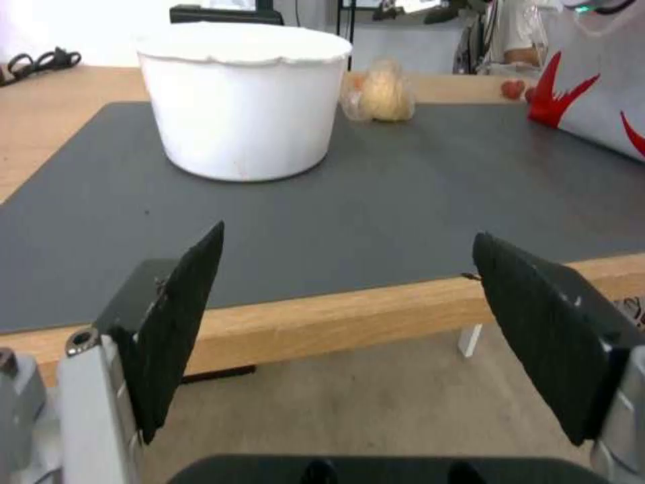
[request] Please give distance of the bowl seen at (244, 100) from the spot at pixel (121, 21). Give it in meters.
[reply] 0.593 m
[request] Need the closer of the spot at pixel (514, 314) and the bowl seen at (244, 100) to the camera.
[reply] the spot at pixel (514, 314)
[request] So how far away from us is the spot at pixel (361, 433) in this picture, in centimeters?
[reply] 96.6 cm
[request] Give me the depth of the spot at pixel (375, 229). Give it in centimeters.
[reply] 27.6 cm
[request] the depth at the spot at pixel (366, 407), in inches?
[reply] 40.4 in
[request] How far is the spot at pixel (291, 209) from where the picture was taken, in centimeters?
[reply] 29.0 cm
